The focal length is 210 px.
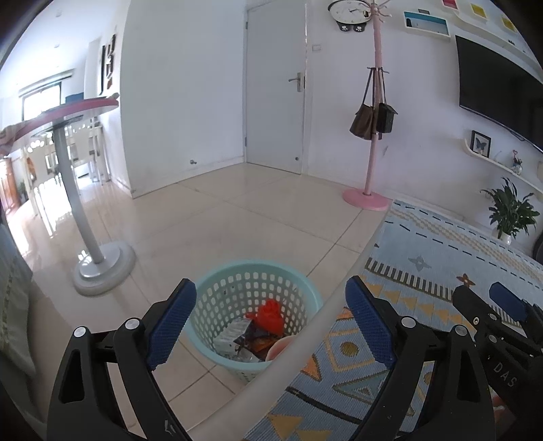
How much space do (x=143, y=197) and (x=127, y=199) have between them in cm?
16.5

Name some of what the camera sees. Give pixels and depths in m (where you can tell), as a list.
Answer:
- potted plant [509,210]
- pink coat stand [368,197]: 1.452 m
- teal perforated basket [238,282]: 0.488 m
- pedestal table [98,268]: 0.685 m
- white door [275,102]: 1.839 m

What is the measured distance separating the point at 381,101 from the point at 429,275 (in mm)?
1336

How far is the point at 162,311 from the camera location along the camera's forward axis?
76 millimetres

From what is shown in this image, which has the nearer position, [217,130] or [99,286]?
[99,286]

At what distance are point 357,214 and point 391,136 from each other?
2.399 feet

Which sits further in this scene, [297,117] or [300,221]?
[297,117]

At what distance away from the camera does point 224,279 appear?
46.8 centimetres

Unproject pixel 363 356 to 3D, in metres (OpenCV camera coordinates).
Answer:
(0.084, 0.122, 0.152)

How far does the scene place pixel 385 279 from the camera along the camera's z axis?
0.798ft

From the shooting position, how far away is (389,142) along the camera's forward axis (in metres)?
1.369

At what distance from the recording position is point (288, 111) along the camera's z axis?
5.911 ft

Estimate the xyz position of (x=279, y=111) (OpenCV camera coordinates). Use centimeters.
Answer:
(7.0, -111.4, 186.1)

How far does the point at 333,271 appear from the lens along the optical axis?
32.43 inches

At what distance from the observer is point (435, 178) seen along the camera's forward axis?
48.40 inches

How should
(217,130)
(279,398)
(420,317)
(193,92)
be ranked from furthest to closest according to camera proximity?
(217,130)
(193,92)
(420,317)
(279,398)

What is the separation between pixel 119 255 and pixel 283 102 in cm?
185.7

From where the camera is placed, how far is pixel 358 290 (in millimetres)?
96
